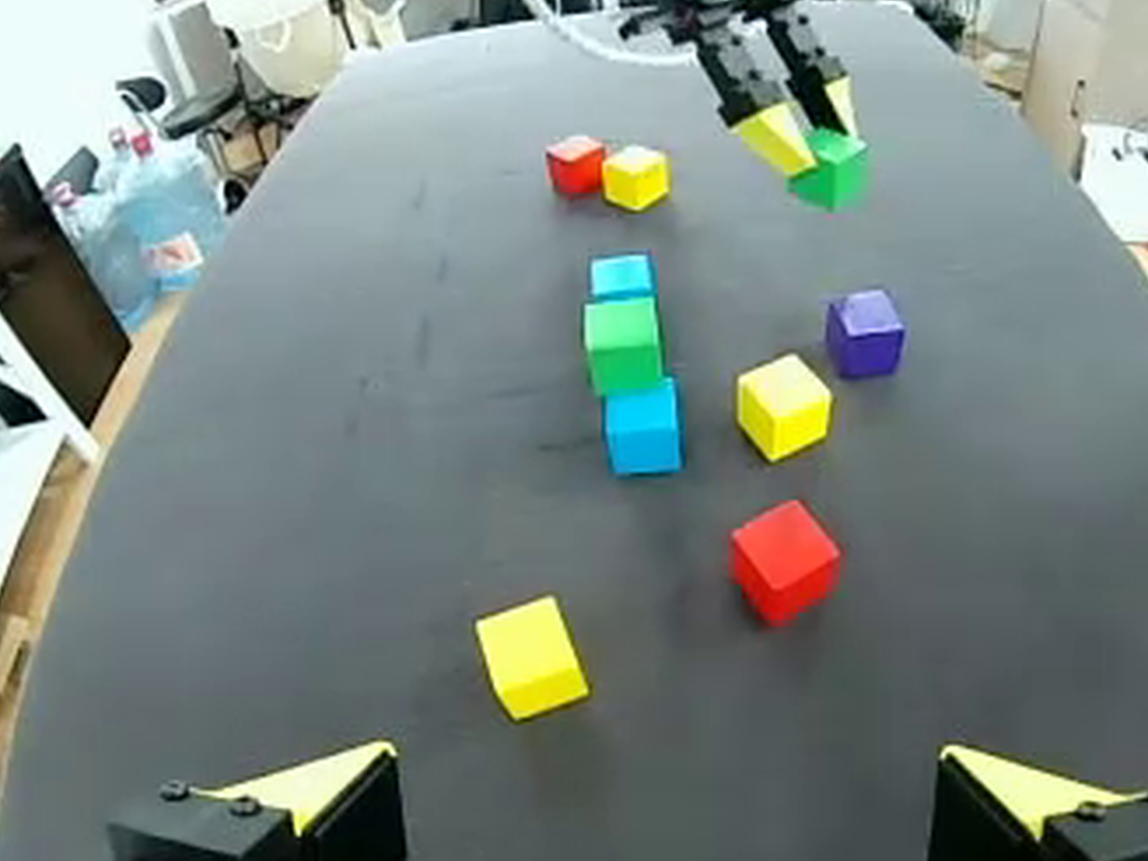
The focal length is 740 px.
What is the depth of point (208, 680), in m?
0.28
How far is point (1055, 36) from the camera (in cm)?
164.2
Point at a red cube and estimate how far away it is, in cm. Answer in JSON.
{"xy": [785, 554], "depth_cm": 26.9}
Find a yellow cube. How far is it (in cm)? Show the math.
Location: (533, 656)
Opposite edges: (513, 610), (548, 713)
Apparent span = √((548 − 513)² + (713 − 610)²) = 109 px
Physical span ≈ 4.0 cm
Distance = focal length × physical span ÷ apparent span = 740 × 4.0 ÷ 109 = 27.2 cm
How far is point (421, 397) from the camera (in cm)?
37.1
